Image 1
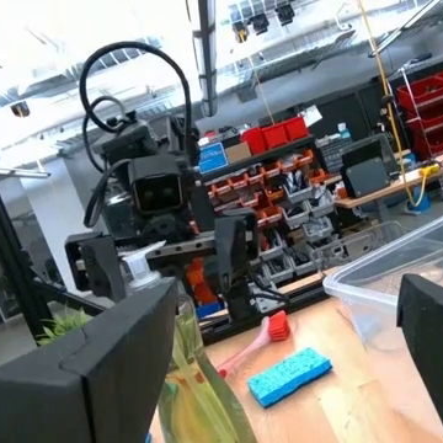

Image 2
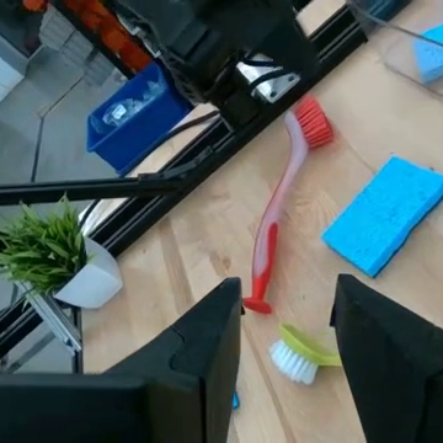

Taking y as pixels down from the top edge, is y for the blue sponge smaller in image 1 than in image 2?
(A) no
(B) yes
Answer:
A
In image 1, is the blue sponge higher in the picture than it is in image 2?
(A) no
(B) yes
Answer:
A
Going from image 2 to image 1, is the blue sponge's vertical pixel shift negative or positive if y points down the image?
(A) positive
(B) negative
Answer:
A
